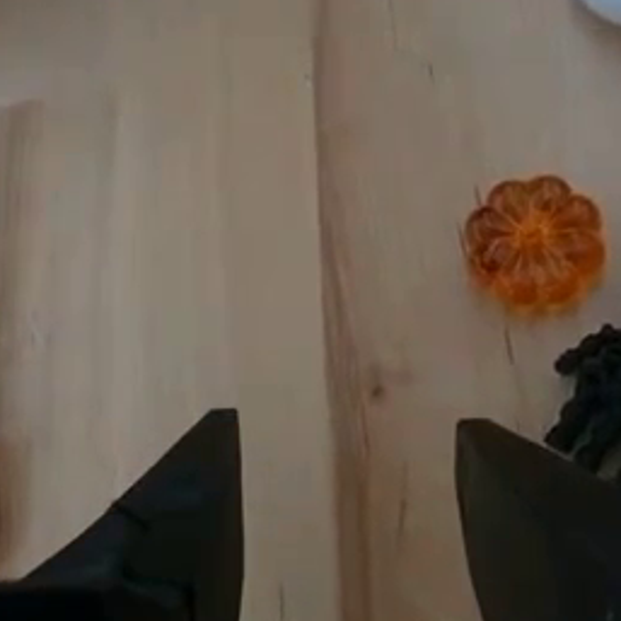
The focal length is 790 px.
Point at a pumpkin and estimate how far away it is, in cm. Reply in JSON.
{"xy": [535, 240], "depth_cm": 13.0}
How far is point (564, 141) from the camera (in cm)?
14.1
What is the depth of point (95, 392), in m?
0.16
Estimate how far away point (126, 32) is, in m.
0.18
